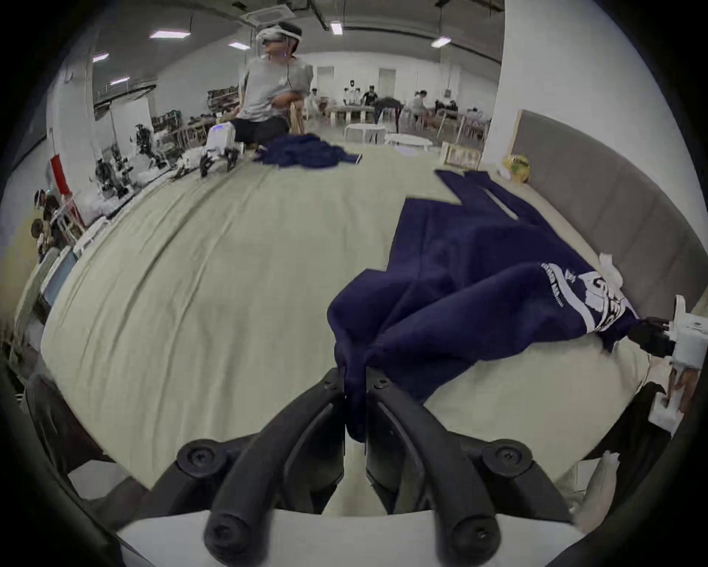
distance from camera to the spot at 247,146?
(A) 37.8 in
(B) 55.4 in
(C) 25.7 in
A
How far away does the spot at 527,380 sit from the point where this was shot?
(A) 9.9 in
(B) 6.7 in
B
What is the depth value of the spot at 304,169?
(A) 10.3 in
(B) 21.1 in
B
Give me the depth of the spot at 507,203.
(A) 11.4 in
(B) 18.2 in
B
I'd like the distance from the camera to the spot at 448,400.
(A) 4.1 in
(B) 6.6 in
(C) 2.6 in
(D) 10.6 in
B
The spot at 275,173 or the spot at 269,395: which one is farther away from the camera?
(A) the spot at 275,173
(B) the spot at 269,395
A
